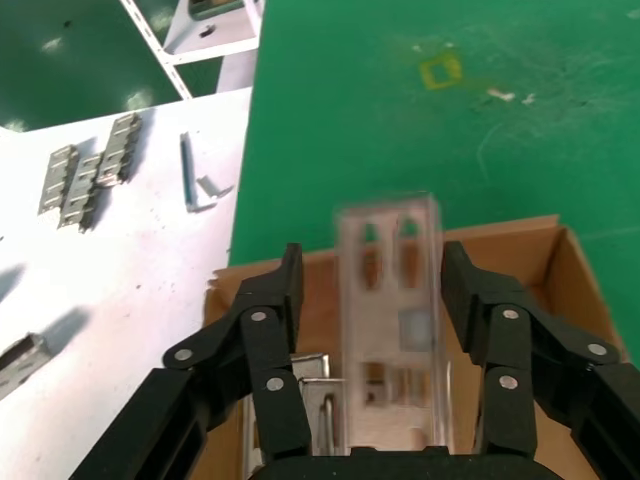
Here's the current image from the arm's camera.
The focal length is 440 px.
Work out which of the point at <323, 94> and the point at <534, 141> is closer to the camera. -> The point at <534, 141>.
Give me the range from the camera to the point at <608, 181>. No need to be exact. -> 28 cm.
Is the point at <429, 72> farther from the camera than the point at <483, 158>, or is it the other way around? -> The point at <429, 72>.
